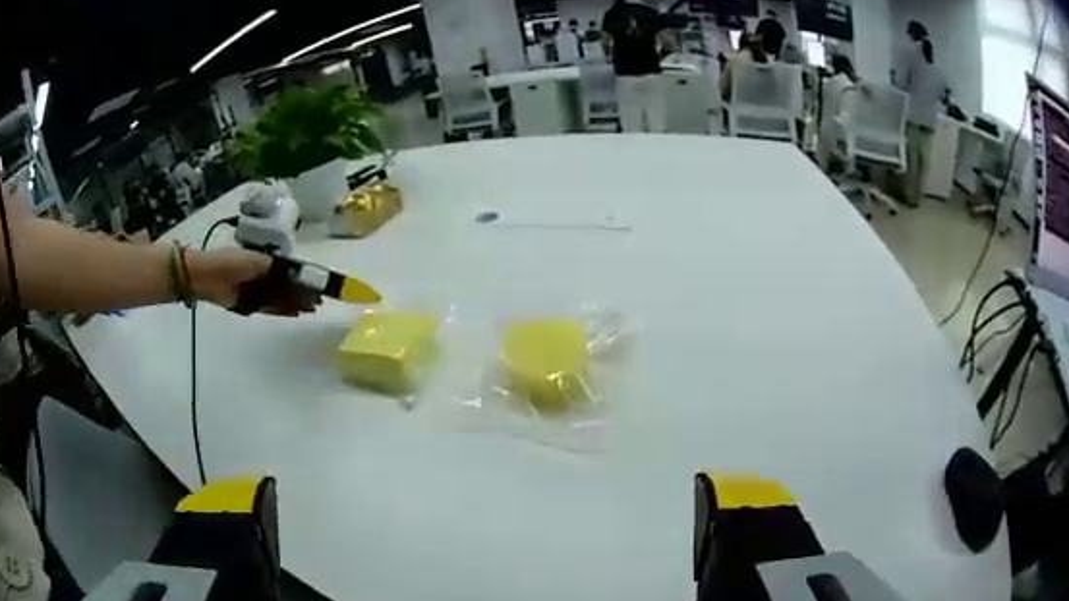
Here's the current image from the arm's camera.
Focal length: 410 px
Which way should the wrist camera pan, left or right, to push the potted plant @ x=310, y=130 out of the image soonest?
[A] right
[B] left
[A]
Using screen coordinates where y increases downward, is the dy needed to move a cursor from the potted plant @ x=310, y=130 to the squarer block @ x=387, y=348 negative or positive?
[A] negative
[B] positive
[B]
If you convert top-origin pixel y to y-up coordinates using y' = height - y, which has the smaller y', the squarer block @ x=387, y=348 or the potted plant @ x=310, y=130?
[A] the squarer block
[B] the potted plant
[A]
